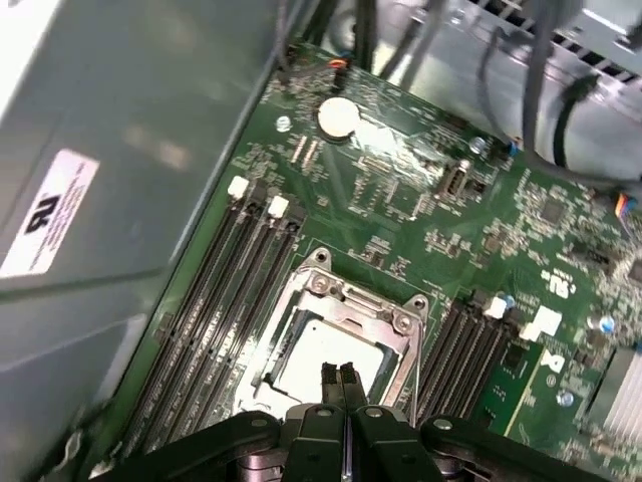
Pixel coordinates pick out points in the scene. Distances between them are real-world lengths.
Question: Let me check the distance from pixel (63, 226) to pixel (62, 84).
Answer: I'd say 4 cm.

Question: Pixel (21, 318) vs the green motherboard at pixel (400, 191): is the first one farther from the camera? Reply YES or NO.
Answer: NO

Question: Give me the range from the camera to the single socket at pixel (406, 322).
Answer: Roughly 20 cm.

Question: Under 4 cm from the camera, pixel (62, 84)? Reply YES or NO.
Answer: NO

